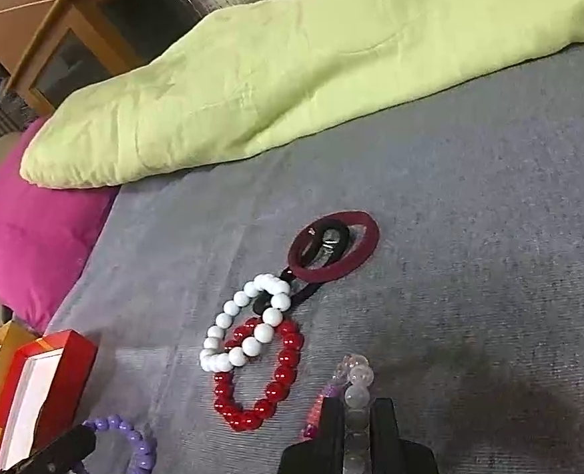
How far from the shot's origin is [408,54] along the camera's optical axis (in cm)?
30.4

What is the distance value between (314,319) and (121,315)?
241 millimetres

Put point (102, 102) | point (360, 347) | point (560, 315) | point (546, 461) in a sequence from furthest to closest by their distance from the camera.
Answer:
point (102, 102) > point (360, 347) > point (560, 315) > point (546, 461)

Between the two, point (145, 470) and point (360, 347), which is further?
point (145, 470)

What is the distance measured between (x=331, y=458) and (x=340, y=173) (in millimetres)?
225

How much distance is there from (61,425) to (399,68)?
0.412 metres

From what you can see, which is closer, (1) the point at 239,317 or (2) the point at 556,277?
(2) the point at 556,277

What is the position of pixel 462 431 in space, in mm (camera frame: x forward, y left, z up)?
(120, -58, -66)

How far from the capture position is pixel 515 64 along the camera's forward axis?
0.260m

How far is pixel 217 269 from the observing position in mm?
301

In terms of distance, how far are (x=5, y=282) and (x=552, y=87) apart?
71.5 cm

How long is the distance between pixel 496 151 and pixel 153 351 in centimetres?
26.8

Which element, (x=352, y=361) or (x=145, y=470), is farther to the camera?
(x=145, y=470)

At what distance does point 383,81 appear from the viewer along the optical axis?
31.6cm

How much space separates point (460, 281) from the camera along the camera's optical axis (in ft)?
0.538

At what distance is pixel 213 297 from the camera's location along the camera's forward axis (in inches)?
11.03

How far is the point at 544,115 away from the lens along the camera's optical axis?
0.203 m

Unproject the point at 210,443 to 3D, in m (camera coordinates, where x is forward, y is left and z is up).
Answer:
(0.189, 0.045, -0.104)

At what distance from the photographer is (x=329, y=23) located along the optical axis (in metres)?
0.332

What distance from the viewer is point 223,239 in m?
0.327

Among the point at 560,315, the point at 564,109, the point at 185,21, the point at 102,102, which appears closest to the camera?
the point at 560,315

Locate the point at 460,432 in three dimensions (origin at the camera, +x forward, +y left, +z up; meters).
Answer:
(0.120, -0.057, -0.067)

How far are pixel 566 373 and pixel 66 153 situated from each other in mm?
565
